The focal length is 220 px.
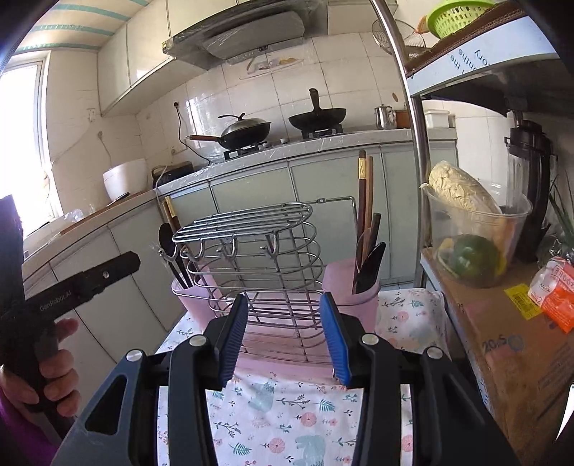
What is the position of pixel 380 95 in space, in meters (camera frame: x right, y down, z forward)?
(0.604, -0.948, 1.089)

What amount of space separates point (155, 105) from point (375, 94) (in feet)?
5.529

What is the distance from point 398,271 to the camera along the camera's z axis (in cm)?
101.7

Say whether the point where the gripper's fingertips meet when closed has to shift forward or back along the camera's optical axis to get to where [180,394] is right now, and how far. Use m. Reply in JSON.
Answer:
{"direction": "back", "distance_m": 0.080}

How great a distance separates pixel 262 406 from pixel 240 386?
0.165 ft

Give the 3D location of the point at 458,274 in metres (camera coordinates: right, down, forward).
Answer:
(0.315, 0.055, 0.311)

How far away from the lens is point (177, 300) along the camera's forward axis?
1.163 metres

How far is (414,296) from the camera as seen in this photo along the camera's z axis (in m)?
0.340

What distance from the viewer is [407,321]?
0.304m

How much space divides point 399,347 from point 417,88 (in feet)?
1.467

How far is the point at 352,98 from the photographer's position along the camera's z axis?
3.741 ft

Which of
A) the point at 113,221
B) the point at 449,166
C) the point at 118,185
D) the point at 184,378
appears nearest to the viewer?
the point at 184,378

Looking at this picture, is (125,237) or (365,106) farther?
(365,106)

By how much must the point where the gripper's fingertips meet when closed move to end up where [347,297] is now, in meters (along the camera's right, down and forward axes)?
(0.055, 0.012, 0.062)

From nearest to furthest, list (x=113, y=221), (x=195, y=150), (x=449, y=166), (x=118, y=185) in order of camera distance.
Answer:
(x=449, y=166) → (x=113, y=221) → (x=118, y=185) → (x=195, y=150)

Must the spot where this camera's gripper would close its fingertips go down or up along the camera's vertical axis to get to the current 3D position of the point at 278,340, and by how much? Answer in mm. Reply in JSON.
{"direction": "down", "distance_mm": 111}

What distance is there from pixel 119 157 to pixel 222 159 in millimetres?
873

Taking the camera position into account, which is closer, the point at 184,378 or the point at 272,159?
the point at 184,378

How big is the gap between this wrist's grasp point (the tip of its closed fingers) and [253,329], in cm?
24.9

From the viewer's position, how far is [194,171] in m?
1.538

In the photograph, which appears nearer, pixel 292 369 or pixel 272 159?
pixel 292 369

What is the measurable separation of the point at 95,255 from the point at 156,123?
4.275 ft

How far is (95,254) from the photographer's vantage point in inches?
26.66

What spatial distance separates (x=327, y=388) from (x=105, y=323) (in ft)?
3.066

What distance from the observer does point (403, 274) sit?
101.9 cm

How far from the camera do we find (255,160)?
891mm

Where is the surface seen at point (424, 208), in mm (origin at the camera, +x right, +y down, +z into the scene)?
(309, -79, 420)
